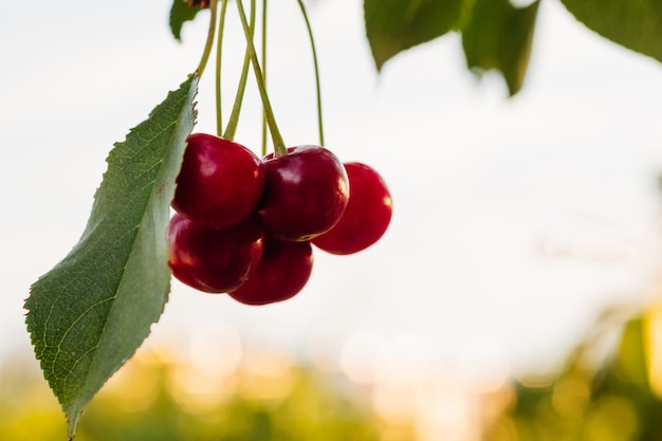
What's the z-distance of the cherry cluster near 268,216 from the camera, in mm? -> 296 mm
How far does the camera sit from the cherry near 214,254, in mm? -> 293 mm
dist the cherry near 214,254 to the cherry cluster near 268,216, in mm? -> 15 mm
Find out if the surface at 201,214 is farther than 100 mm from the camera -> yep
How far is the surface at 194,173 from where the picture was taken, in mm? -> 280 mm
